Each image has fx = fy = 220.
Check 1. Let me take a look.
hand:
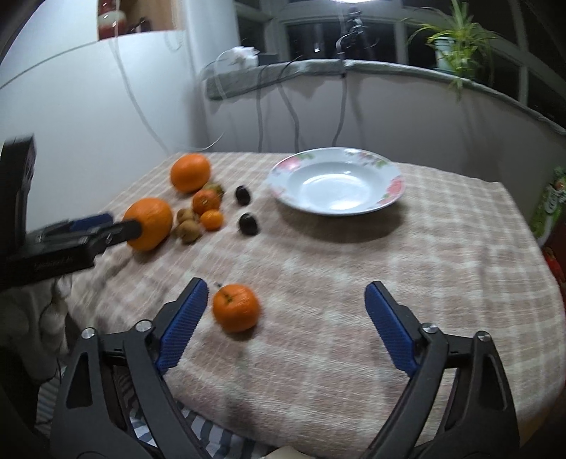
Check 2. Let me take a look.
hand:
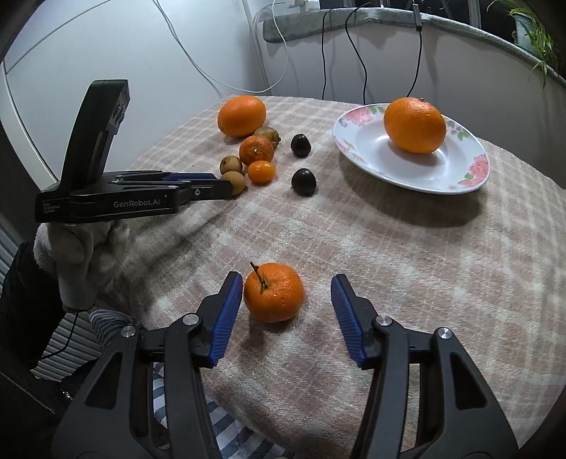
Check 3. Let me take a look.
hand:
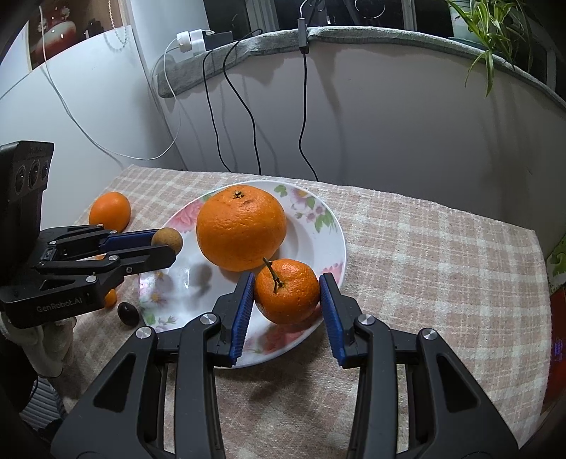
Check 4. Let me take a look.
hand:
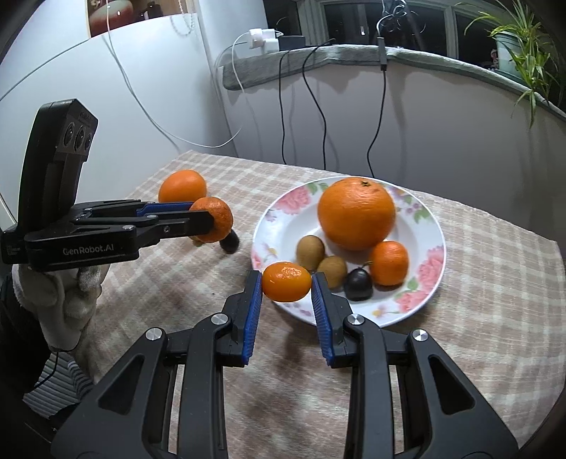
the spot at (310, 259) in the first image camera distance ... 8.3 inches
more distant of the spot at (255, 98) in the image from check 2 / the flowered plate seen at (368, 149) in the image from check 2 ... The spot at (255, 98) in the image from check 2
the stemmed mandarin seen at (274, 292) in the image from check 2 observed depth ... 4.6 inches
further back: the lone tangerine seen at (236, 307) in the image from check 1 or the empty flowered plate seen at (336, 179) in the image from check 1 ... The empty flowered plate
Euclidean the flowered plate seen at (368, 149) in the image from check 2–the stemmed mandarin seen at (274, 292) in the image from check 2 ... 7.5 inches
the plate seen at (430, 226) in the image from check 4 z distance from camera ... 7.0 inches
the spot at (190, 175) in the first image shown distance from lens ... 12.9 inches
